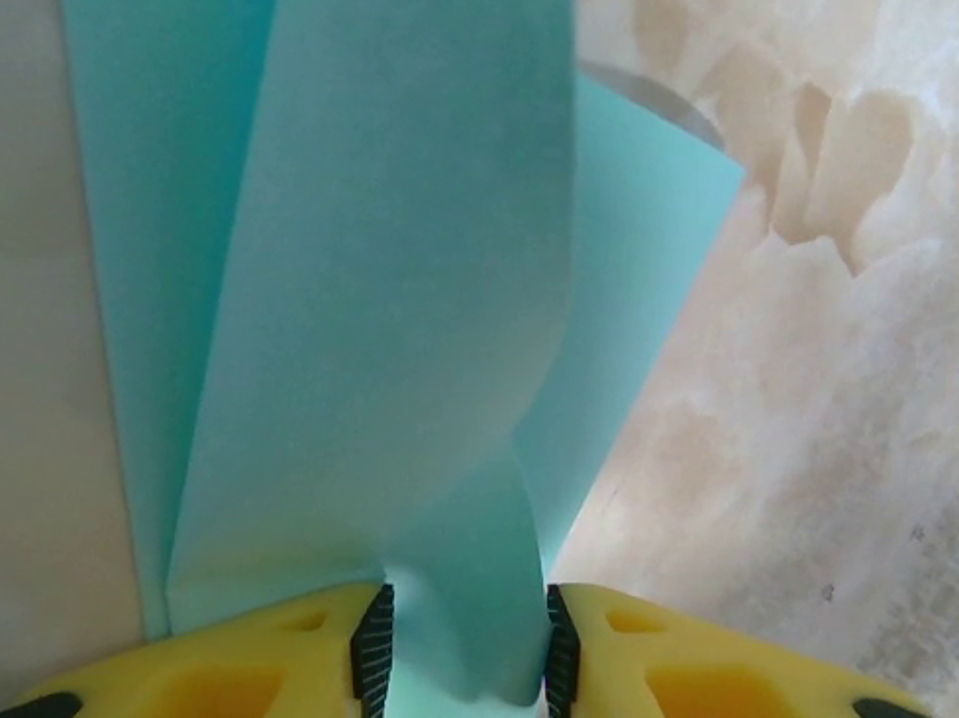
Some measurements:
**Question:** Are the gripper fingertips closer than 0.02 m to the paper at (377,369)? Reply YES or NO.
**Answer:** NO

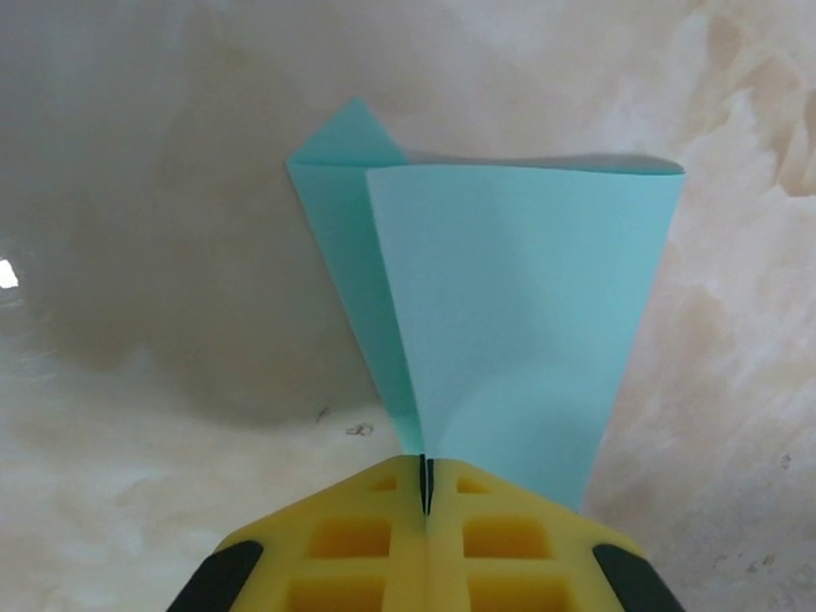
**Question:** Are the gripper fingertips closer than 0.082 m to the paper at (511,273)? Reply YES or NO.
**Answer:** YES

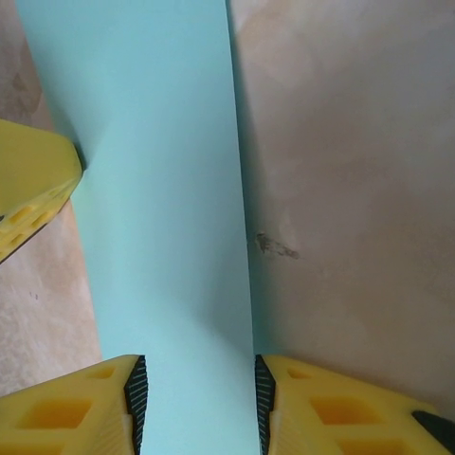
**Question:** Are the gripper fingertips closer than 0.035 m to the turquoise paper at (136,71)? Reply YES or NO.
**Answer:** NO

